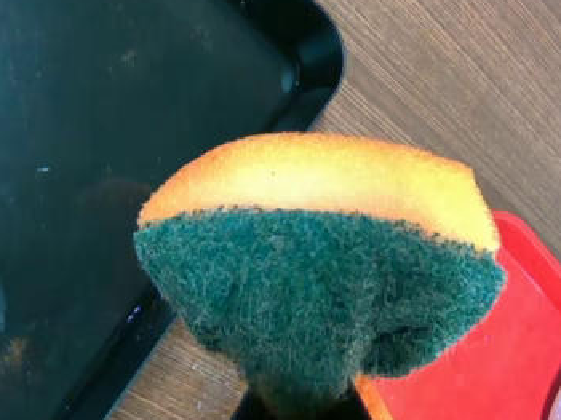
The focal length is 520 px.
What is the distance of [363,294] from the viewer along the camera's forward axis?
0.243 feet

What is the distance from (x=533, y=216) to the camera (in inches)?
13.25

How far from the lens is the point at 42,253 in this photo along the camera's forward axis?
22.1 centimetres

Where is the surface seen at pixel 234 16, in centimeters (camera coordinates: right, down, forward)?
(-2.2, -9.2, 24.8)

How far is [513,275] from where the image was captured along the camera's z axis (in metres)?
0.326

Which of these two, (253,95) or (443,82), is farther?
(443,82)

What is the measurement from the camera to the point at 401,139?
0.295 m

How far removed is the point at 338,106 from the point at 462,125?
8.7 centimetres

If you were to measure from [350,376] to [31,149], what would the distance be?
186mm

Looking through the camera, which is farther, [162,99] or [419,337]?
[162,99]

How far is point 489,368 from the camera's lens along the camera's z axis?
1.055 ft

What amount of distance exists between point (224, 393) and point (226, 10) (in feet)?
0.609

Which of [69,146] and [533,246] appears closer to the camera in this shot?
[69,146]

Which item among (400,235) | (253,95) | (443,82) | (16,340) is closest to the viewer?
(400,235)

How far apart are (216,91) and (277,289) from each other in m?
0.187

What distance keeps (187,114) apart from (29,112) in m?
0.065

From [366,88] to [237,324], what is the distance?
0.230 metres

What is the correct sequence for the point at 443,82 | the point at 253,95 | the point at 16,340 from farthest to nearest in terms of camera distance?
the point at 443,82, the point at 253,95, the point at 16,340

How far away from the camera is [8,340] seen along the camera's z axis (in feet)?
0.712

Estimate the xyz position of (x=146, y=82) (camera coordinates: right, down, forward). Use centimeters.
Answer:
(-6.0, -5.7, 23.5)

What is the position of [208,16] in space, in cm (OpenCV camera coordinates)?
(-3.3, -9.0, 24.4)

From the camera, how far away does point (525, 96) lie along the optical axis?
0.331m

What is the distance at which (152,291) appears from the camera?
236 mm
